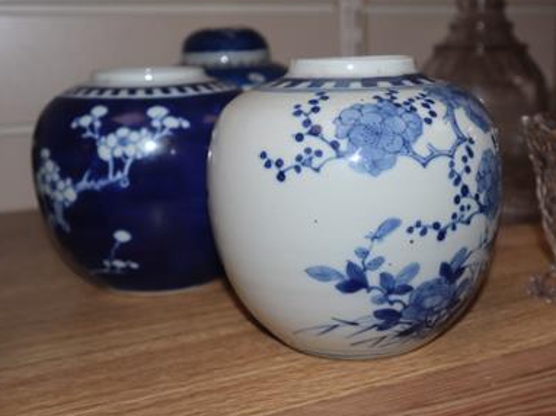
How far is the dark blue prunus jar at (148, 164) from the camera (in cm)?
52.1
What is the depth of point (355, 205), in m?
0.401
